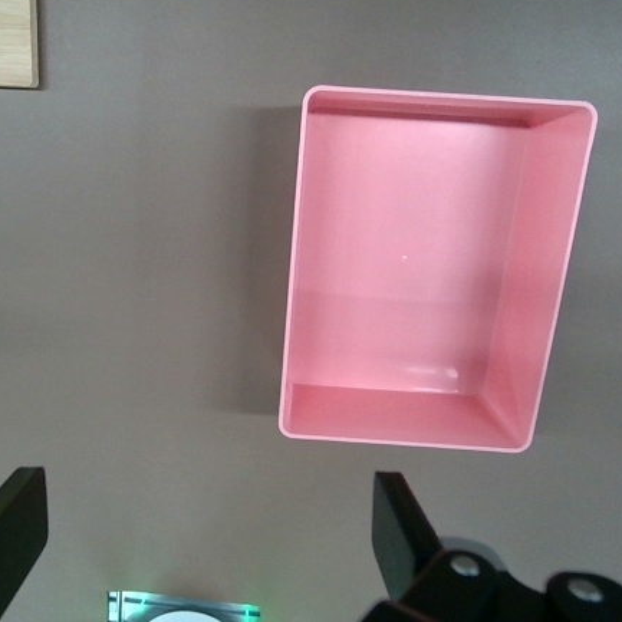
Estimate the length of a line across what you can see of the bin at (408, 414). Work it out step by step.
Physical span ≈ 25.7 cm
Edges: (290, 259), (565, 279)
Apparent span = √((565 - 290)² + (279 - 259)²) = 276 px
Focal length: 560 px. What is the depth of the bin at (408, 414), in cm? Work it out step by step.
Distance = focal length · physical span / apparent span = 560 · 25.7 / 276 = 52.1 cm
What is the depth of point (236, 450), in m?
0.648
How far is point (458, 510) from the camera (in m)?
0.654
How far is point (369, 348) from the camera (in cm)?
60.8
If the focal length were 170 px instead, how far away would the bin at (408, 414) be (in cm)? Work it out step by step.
Distance = focal length · physical span / apparent span = 170 · 25.7 / 276 = 15.8 cm
